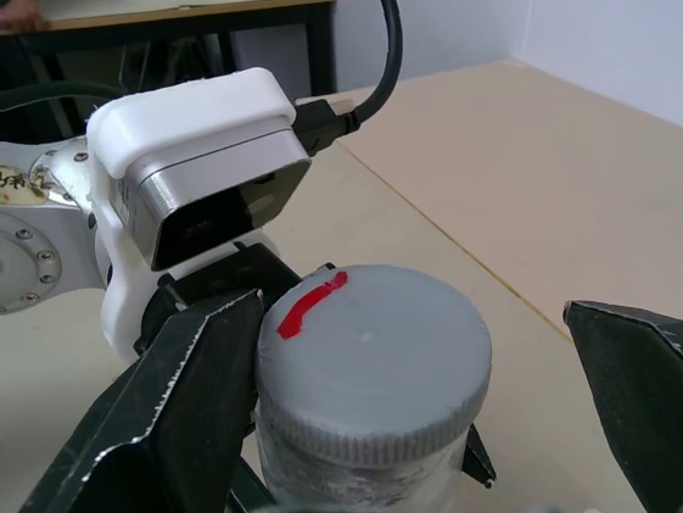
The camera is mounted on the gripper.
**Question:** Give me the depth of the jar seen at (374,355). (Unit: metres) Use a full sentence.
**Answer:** From the viewpoint of this photo, the jar seen at (374,355) is 0.093 m away.

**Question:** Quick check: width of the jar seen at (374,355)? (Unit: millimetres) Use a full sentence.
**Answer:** The jar seen at (374,355) is roughly 42 mm across.

